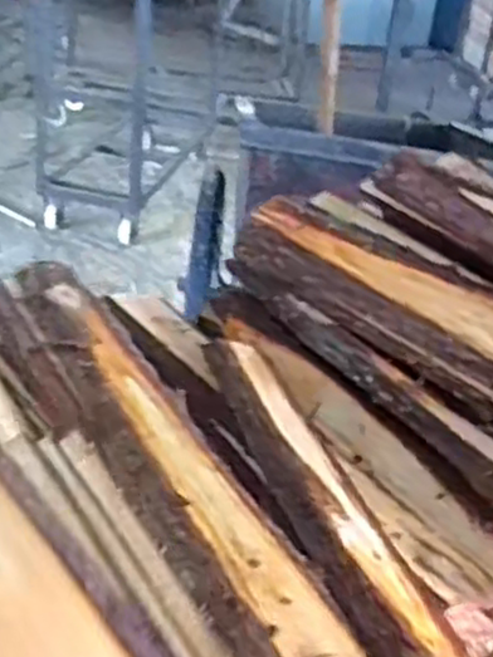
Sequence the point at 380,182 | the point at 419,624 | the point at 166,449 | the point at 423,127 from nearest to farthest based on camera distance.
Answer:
the point at 419,624
the point at 166,449
the point at 380,182
the point at 423,127

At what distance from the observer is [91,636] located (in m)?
0.416

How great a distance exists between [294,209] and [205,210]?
4.775 feet

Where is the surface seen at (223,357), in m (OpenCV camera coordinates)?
(-0.020, 0.026, 0.765)

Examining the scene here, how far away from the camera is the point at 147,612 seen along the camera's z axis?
0.444 metres

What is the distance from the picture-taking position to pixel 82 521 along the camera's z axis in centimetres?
48.6

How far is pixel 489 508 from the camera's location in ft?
2.120

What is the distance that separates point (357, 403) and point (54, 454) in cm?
30.1

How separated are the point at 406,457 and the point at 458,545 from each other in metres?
0.103

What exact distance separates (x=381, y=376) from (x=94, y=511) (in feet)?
1.036

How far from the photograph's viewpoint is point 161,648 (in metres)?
0.417

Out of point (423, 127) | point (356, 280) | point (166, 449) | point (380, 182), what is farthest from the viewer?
point (423, 127)

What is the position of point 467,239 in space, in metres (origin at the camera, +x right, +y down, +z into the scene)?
(0.211, -0.084, 0.845)

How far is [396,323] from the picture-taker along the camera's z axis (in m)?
0.775

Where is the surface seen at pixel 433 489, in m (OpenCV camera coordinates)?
(0.146, 0.125, 0.673)

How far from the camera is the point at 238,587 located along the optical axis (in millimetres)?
498

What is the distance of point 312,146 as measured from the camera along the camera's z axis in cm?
184.0

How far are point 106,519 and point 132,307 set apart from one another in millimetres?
392

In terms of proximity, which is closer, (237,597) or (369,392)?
(237,597)

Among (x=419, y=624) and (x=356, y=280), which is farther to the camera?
(x=356, y=280)

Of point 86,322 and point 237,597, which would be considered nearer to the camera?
point 237,597

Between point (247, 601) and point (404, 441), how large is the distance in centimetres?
25.9

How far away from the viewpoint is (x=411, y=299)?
30.68 inches
